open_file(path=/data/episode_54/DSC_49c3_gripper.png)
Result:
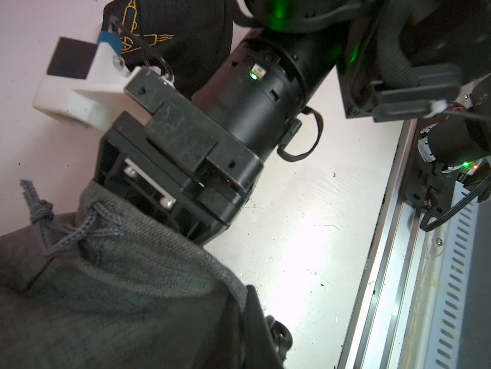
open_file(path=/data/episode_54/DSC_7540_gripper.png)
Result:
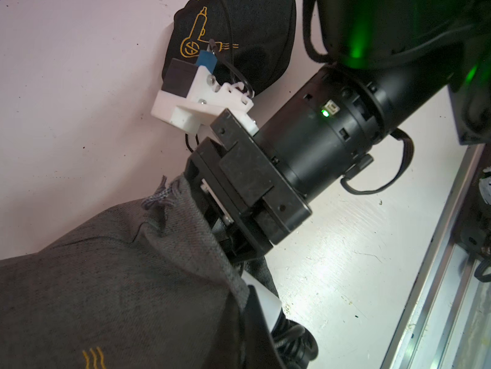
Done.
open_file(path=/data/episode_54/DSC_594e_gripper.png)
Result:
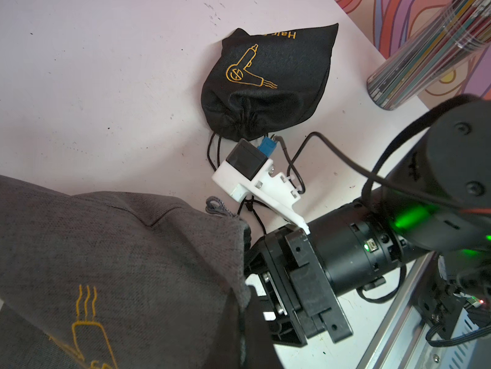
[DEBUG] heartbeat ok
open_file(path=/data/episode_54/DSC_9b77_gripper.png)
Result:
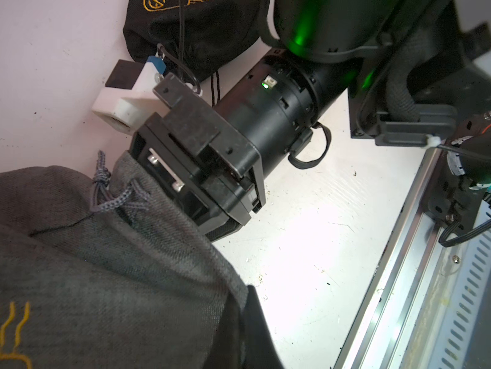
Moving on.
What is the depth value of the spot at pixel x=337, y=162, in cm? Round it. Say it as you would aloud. twenty-eight centimetres
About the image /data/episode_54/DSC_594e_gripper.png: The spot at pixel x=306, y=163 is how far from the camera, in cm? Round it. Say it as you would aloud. thirty-four centimetres
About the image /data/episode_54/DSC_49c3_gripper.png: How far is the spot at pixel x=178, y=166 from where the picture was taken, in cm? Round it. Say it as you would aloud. nine centimetres
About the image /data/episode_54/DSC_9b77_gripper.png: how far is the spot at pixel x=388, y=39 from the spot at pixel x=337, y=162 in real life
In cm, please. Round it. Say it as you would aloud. nineteen centimetres
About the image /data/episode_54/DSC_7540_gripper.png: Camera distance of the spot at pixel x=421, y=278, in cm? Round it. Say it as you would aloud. twenty-six centimetres
